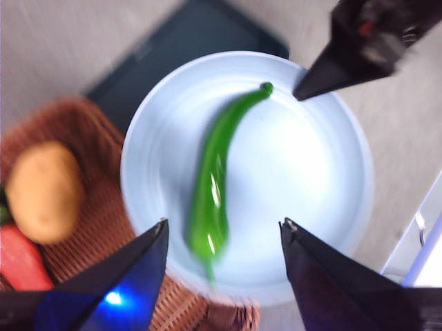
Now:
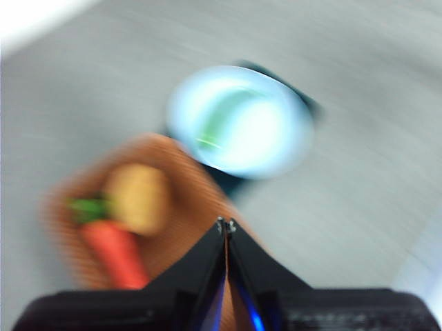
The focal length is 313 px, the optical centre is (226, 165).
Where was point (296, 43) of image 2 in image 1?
out of view
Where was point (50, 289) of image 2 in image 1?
out of view
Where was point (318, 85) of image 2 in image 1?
[274, 13]
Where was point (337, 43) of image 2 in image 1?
out of view
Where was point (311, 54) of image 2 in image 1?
out of view
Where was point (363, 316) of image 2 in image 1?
on the gripper
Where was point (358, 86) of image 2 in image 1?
[323, 13]
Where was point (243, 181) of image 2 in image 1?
hidden
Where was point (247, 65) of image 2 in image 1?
out of view
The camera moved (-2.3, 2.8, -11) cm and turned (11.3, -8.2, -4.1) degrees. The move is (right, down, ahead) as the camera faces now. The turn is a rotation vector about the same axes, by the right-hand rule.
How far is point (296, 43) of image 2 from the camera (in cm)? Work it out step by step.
Match in image 1: out of view, so can't triangulate
Depth by eye: about 62.6 cm
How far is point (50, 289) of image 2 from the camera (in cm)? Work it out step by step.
Match in image 1: out of view, so can't triangulate
Depth by eye: about 41.9 cm
